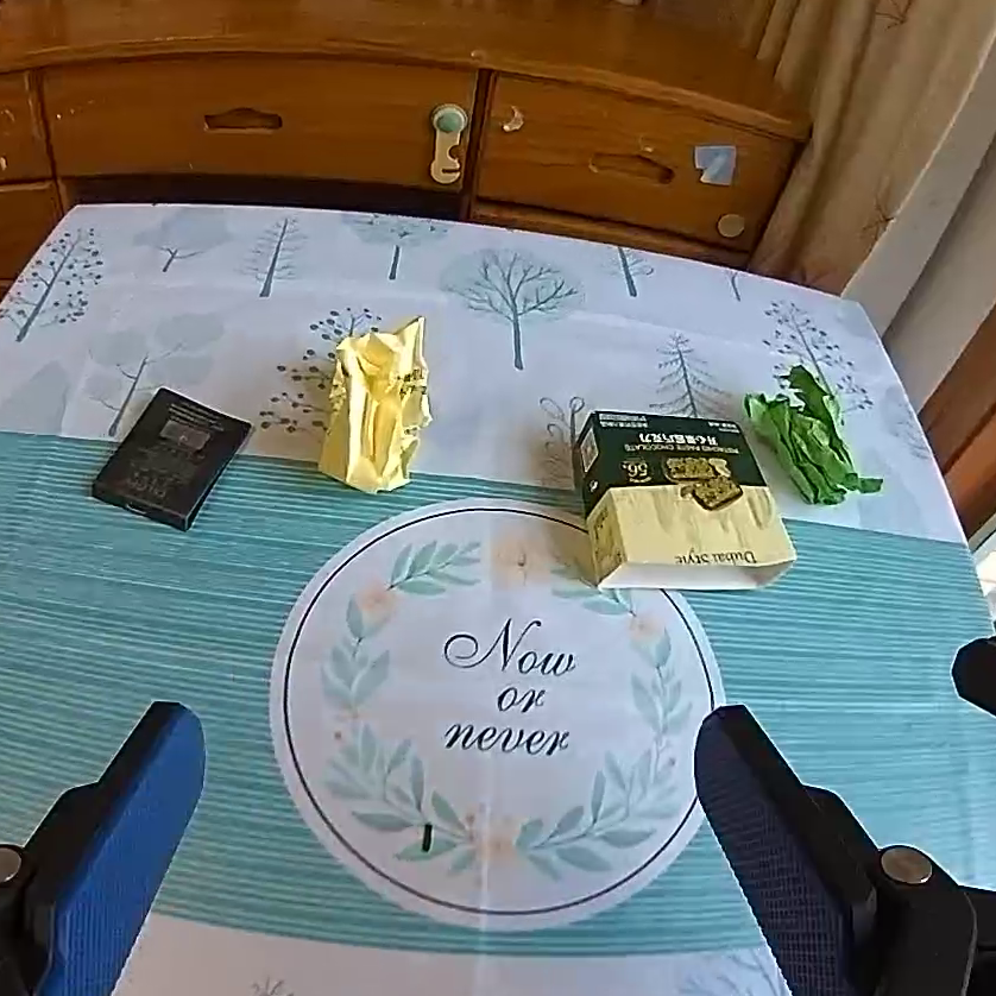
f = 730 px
I need to know whether the crumpled yellow wrapper located at (377, 409) is too wide for fingers that open to 4 inches. Is it? Answer: no
Judging by the photo, is the crumpled yellow wrapper located at (377, 409) more to the left or more to the right than the flat black packet? Answer: right
If the crumpled green wrapper located at (811, 433) marks the destination, how far should the crumpled yellow wrapper located at (377, 409) travel left/right, up/down and forward/back as the camera sees it? I need it in inches. Positive means right and down and forward. Answer: (10, 0, 2)
